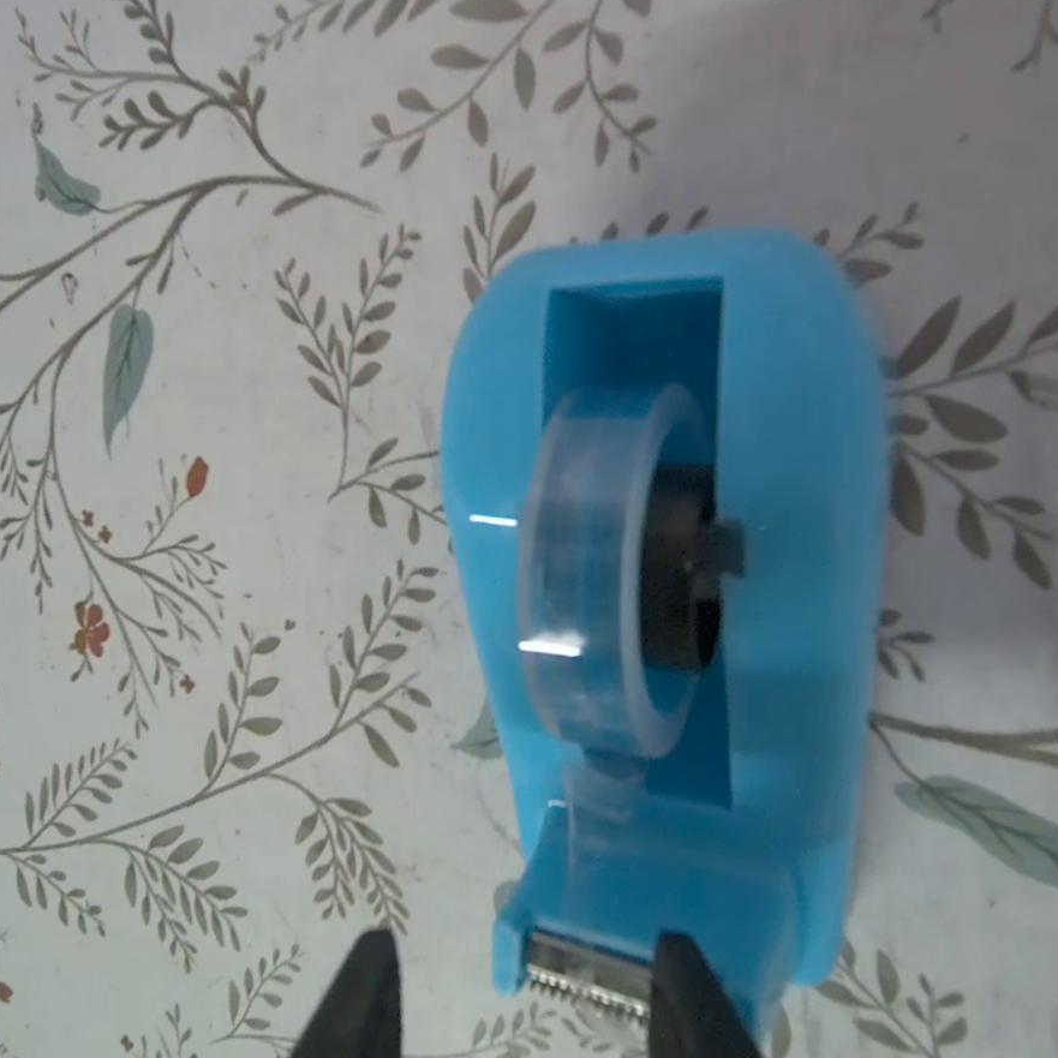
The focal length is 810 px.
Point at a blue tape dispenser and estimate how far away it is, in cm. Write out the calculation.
Position in the image: (713, 741)
Edge pixels: (473, 634), (872, 634)
Size in pixels = 872 − 473 = 399 px
Real size ≈ 5.1 cm
Depth = focal length × real size / size in pixels = 810 × 5.1 / 399 = 10.4 cm
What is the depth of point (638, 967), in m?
0.101
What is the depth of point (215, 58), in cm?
17.0
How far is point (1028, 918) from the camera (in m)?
0.119
